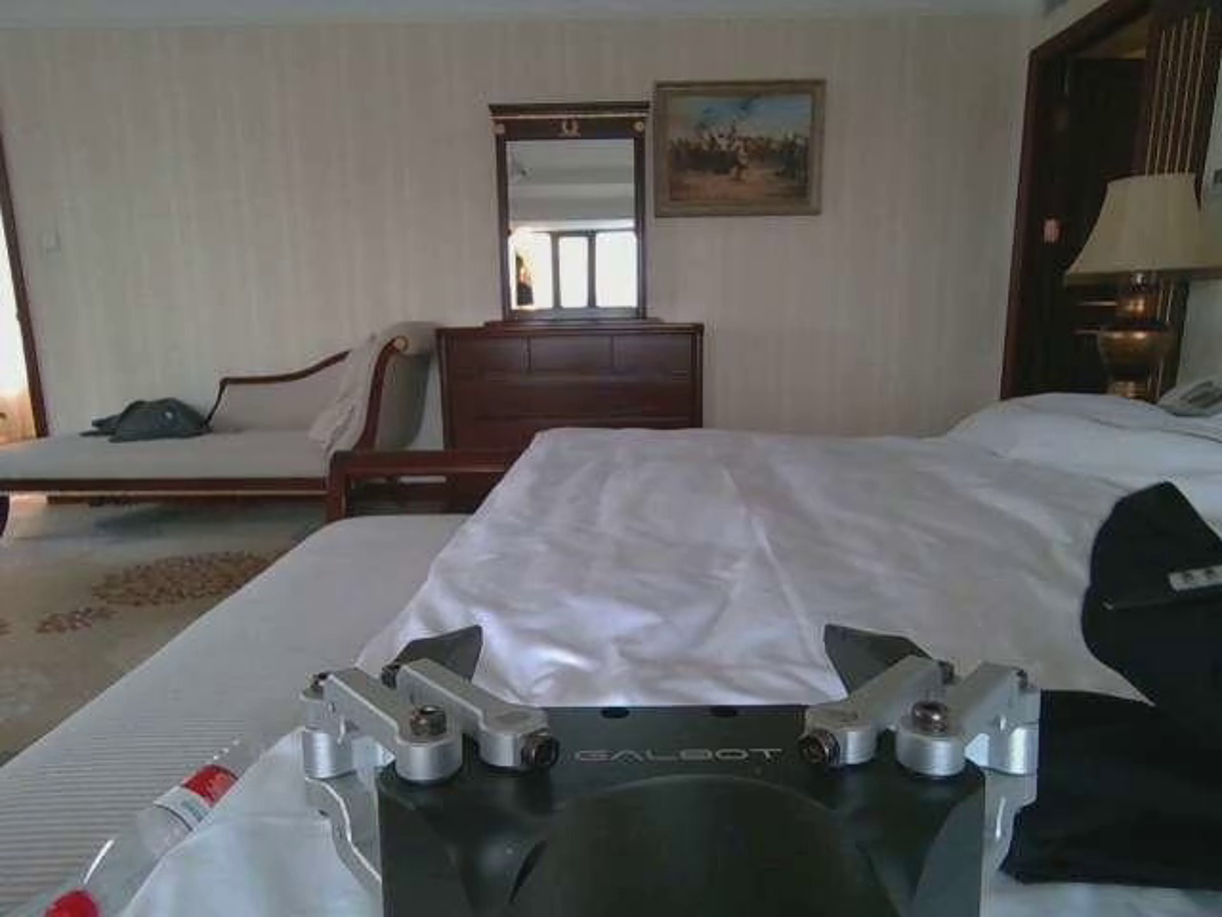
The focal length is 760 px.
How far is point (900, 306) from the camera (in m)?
3.67
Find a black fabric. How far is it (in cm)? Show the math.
Location: (163, 419)
Edges: (91, 425), (202, 416)
Span in pixels = sqrt((202 - 91)^2 + (425 - 416)^2) = 111 px
Physical span ≈ 52.5 cm
Depth = focal length * physical span / span in pixels = 760 * 52.5 / 111 = 359.5 cm
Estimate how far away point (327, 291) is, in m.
3.65
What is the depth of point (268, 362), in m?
3.70
